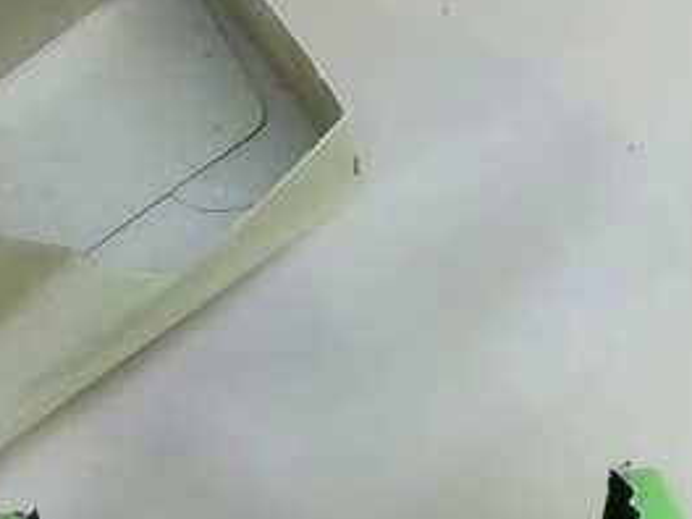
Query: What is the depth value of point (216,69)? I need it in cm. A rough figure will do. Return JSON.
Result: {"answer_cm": 25}
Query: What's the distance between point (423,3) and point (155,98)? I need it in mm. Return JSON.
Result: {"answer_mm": 75}
